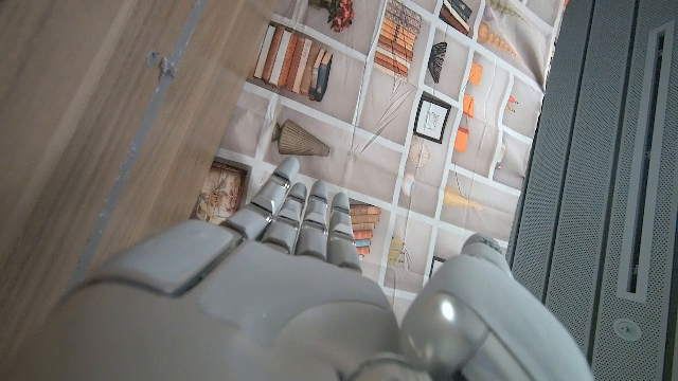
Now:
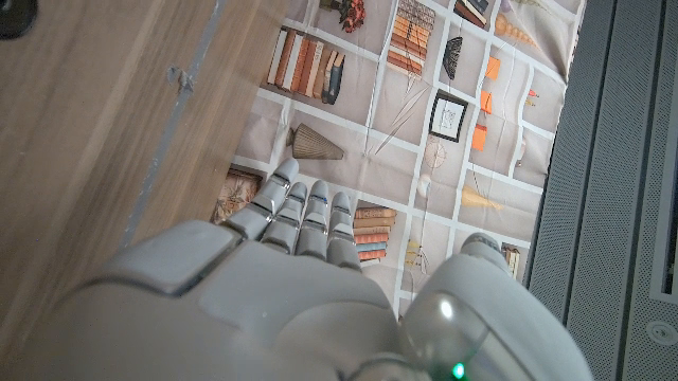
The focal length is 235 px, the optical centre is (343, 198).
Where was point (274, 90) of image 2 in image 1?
[261, 85]
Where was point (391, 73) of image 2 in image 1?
[378, 74]
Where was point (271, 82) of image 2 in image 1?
[258, 76]
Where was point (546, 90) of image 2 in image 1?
[524, 97]
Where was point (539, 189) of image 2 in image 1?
[517, 192]
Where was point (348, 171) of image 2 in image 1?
[333, 168]
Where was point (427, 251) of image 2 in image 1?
[410, 248]
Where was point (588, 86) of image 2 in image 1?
[565, 96]
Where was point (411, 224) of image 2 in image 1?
[395, 222]
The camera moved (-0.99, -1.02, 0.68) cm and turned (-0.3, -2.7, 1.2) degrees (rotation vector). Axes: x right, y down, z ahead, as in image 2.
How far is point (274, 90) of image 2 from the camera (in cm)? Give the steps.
In image 1: (261, 85)
Lens distortion: small, but non-square pixels can throw off triangulation
Depth by eye ≈ 53.8 cm
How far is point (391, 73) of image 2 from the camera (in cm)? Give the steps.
In image 1: (378, 74)
Lens distortion: small, but non-square pixels can throw off triangulation
Depth by eye ≈ 60.9 cm
